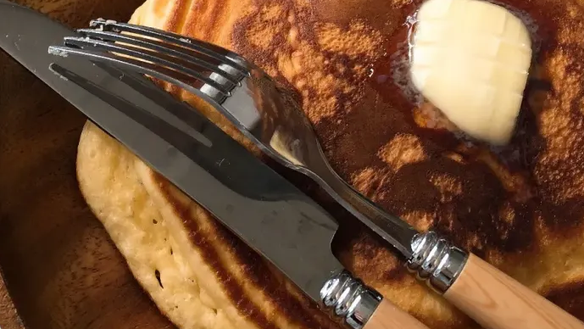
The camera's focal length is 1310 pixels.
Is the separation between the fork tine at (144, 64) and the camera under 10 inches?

no

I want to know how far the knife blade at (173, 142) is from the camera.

Its depth is about 13.0 inches.

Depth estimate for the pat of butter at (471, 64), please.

Somewhere near 13.1 inches.

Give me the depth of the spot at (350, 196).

Estimated at 12.7 inches.

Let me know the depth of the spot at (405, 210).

Roughly 12.9 inches.

